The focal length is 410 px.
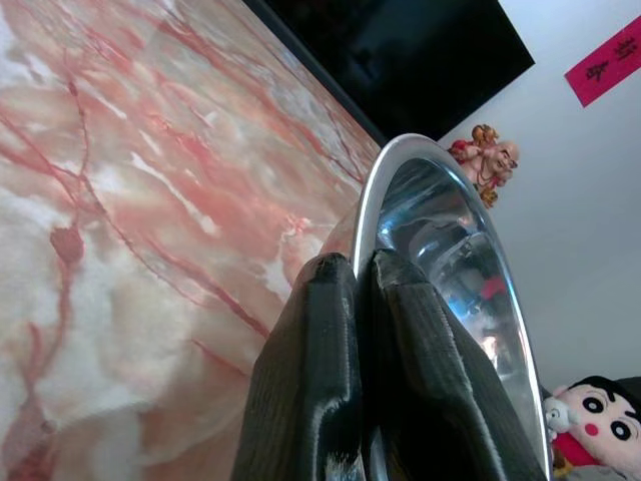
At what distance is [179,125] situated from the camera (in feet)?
1.025

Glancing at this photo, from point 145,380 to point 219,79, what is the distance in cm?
36.4

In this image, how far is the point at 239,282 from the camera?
0.817 ft

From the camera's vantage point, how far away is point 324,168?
520mm

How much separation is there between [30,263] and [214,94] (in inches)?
11.38

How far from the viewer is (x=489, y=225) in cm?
20.3

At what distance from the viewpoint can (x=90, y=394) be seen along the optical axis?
143 mm

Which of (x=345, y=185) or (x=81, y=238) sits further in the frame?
(x=345, y=185)

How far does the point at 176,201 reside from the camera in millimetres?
252

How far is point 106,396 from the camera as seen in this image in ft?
0.483

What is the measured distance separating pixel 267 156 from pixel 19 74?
218 millimetres

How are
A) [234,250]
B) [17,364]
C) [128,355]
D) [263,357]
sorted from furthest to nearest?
[234,250], [128,355], [17,364], [263,357]

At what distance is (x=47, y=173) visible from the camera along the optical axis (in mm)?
192

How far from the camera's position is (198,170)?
0.293 m

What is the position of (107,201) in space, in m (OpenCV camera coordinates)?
(-0.114, -0.020, 0.210)

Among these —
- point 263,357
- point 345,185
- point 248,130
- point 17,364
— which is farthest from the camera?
point 345,185

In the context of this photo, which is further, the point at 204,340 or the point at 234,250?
the point at 234,250

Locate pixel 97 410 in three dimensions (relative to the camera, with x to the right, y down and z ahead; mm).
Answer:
(-81, 60, 142)

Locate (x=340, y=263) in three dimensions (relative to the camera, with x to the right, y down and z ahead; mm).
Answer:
(3, 5, 84)

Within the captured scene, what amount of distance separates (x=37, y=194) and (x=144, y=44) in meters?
0.235

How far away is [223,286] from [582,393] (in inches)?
35.74

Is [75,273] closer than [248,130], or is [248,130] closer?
[75,273]
